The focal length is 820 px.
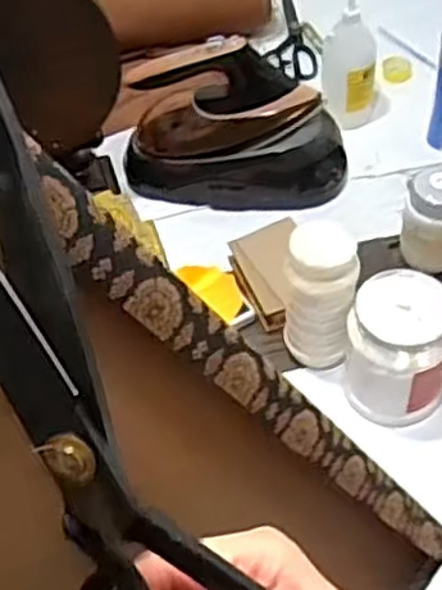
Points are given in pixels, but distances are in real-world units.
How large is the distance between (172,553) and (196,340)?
8.0 centimetres

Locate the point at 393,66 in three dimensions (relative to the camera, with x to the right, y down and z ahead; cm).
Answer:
(28.0, -36.8, 133.6)

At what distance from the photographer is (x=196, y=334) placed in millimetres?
293

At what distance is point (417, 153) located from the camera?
1176mm

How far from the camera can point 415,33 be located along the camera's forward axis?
139.0 centimetres

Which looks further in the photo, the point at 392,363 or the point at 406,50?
the point at 406,50

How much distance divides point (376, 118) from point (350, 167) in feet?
0.303

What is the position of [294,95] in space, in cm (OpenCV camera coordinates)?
(9.6, -25.9, 108.3)

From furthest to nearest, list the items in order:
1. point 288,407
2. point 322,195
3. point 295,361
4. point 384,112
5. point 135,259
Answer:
point 384,112 → point 322,195 → point 295,361 → point 288,407 → point 135,259

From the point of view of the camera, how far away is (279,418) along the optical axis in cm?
33.8

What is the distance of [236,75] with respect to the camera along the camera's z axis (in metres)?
1.060

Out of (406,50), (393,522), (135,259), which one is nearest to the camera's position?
(135,259)

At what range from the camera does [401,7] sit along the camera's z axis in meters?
1.457

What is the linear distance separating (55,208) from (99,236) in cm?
1.8

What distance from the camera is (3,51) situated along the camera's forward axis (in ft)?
3.122

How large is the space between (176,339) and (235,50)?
82.3 centimetres

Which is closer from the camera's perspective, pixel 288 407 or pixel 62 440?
pixel 62 440

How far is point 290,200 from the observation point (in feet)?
3.657

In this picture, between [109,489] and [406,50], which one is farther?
[406,50]

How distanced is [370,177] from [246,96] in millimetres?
225

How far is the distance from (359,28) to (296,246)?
17.34 inches

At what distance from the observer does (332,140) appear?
3.628ft

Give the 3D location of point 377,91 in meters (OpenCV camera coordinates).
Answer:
(0.241, -0.312, 1.275)
